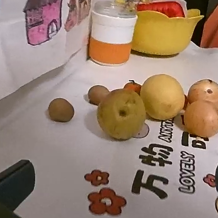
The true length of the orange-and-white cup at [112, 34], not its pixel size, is 12.4 cm.
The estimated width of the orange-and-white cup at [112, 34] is 7.9 cm.
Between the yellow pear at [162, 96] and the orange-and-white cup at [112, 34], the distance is 20.6 cm.
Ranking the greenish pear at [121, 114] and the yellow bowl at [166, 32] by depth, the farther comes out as the yellow bowl.
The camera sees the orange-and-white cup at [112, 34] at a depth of 49.2 cm.
